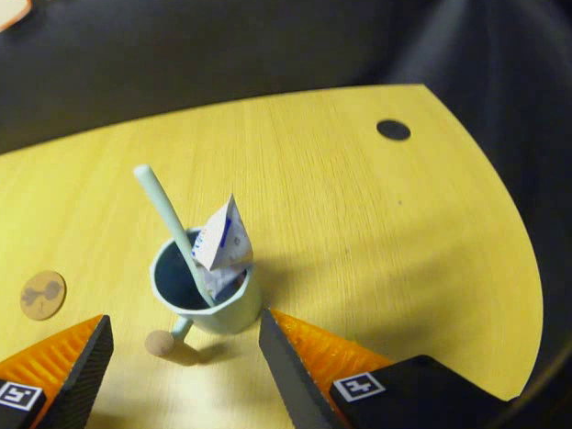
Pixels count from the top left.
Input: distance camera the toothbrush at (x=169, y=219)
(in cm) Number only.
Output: 17.2
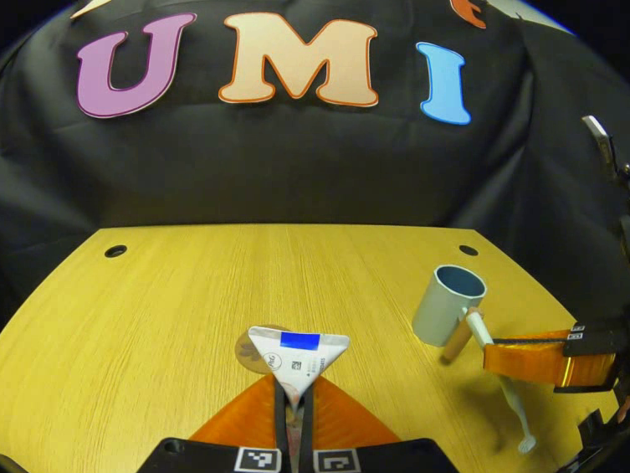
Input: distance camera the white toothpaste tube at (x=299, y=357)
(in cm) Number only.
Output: 12.4
